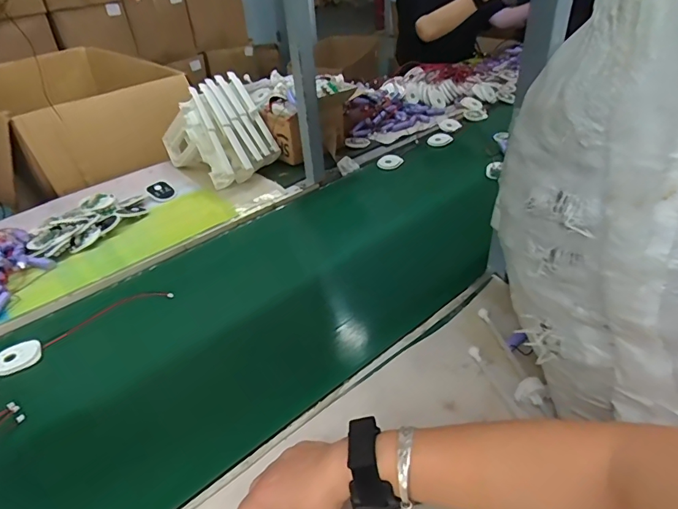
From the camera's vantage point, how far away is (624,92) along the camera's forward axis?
0.27m

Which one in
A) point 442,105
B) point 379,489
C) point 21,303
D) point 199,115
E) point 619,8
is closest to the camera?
point 619,8

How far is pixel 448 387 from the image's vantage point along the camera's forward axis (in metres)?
0.51

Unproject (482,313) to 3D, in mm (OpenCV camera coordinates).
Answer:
(187, 77, 582)

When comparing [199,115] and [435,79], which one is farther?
[435,79]

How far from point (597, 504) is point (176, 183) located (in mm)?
891

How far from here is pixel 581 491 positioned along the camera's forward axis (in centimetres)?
28.4

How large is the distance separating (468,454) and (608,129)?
0.794 ft

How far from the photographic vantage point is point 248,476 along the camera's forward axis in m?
0.44

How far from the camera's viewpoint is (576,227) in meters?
0.32

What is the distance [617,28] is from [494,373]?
14.38 inches

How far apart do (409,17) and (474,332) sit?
1514 millimetres

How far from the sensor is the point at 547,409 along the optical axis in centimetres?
46.9

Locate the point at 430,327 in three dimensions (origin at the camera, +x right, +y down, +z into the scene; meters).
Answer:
(0.120, 0.095, 0.584)

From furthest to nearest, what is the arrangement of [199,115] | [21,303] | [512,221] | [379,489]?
[199,115], [21,303], [512,221], [379,489]

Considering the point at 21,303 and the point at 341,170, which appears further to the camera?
the point at 341,170

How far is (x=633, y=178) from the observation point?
269 mm

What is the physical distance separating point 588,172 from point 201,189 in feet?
2.53

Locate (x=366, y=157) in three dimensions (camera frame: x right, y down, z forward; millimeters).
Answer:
(63, -219, 1014)

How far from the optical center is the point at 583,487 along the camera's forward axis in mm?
283

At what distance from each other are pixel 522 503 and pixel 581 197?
8.52 inches

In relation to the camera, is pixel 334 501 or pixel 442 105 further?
pixel 442 105

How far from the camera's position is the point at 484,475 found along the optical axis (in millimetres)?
319
